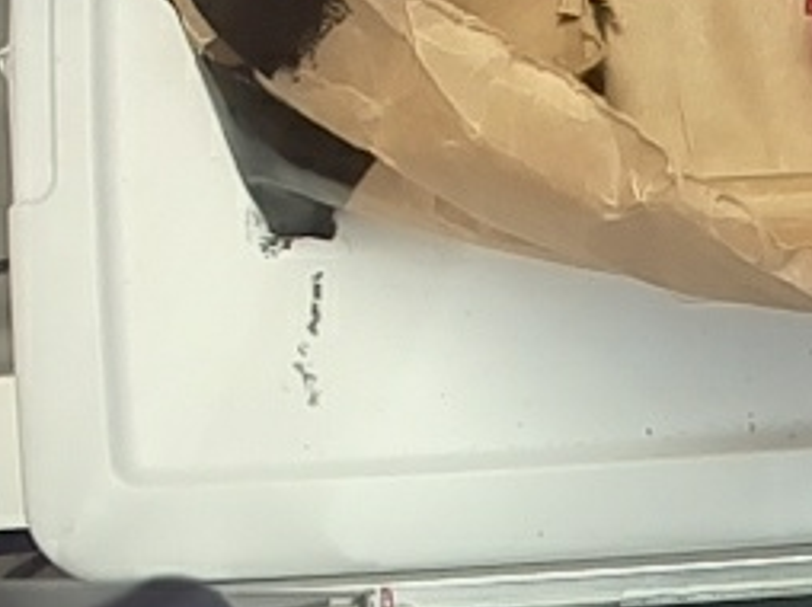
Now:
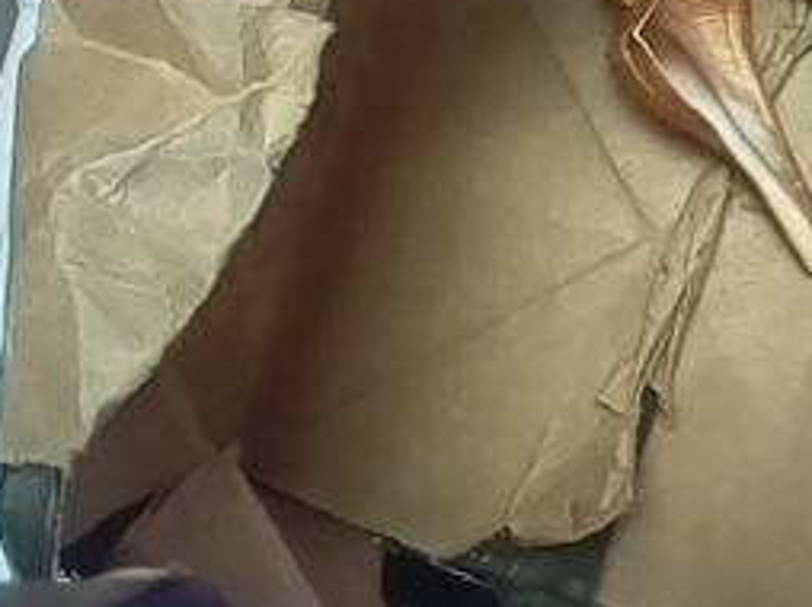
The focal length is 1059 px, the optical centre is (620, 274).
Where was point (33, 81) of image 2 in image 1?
out of view
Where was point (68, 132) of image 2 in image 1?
out of view
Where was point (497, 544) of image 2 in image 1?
hidden
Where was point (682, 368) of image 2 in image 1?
out of view
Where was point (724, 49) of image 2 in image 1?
out of view
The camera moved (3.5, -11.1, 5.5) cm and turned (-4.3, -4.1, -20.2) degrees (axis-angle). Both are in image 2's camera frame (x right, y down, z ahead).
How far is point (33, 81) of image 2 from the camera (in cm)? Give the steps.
Match in image 1: out of view, so can't triangulate
Depth by eye ≈ 14.1 cm
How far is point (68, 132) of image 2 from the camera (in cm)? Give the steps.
Match in image 1: out of view, so can't triangulate
Depth by eye ≈ 13.1 cm
